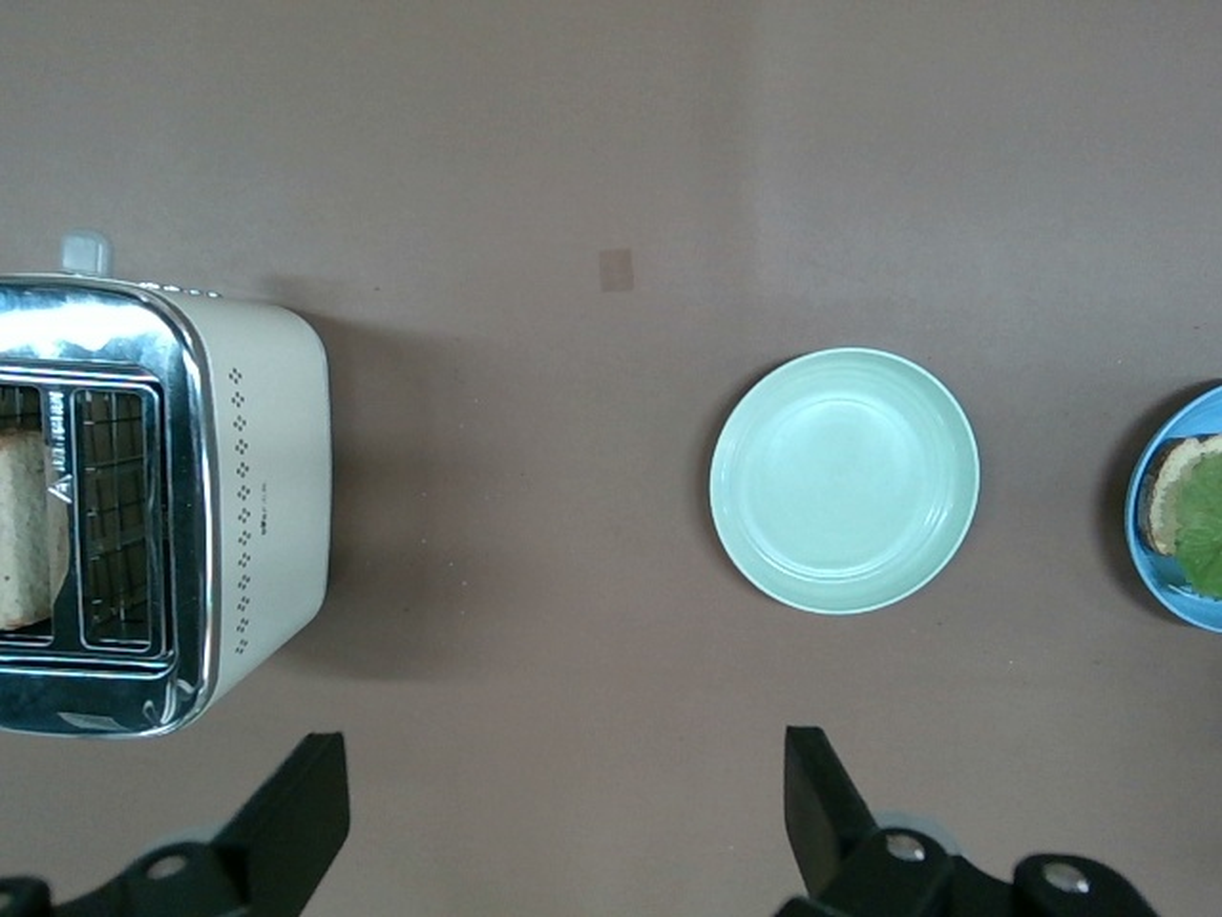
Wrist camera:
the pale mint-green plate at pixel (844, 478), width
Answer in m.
My estimate is 0.202 m.
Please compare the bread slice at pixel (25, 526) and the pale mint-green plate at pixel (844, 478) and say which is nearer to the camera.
That's the bread slice.
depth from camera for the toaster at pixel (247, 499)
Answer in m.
Somewhere near 0.421 m.
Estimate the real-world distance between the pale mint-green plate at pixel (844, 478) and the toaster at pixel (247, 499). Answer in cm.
Around 40.9 cm.
